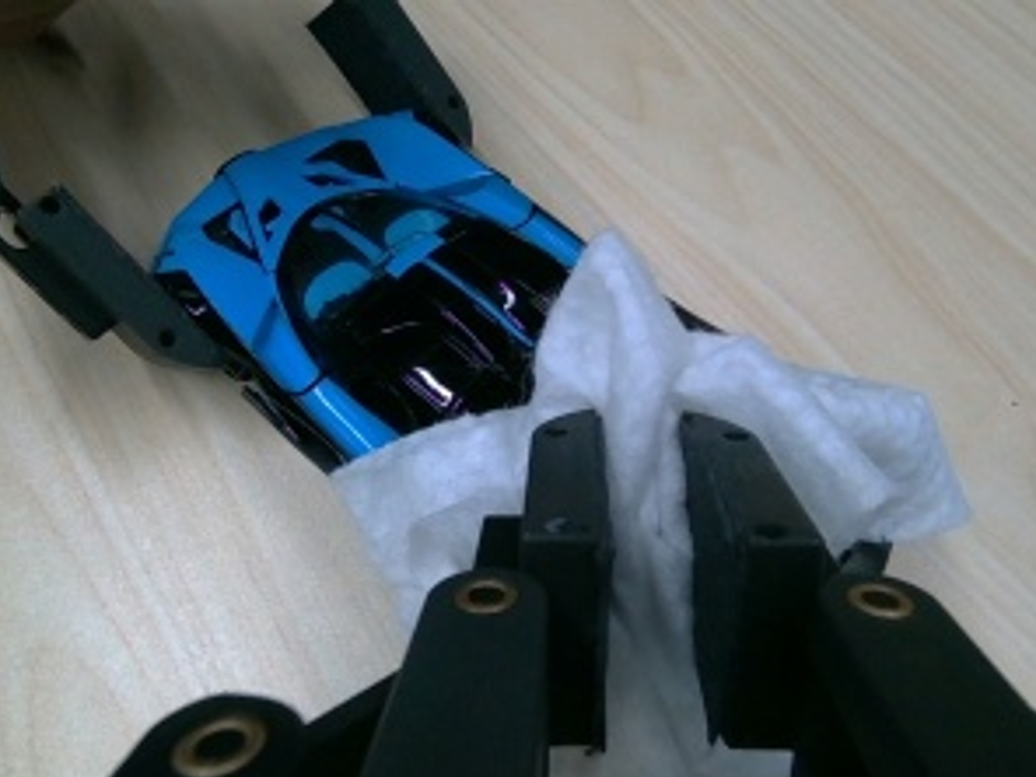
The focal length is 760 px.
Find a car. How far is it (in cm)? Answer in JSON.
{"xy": [365, 260], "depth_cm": 14.1}
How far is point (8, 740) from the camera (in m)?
0.122
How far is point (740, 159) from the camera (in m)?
0.194
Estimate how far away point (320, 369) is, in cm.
13.2
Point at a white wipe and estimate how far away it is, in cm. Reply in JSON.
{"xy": [848, 432], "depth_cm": 11.3}
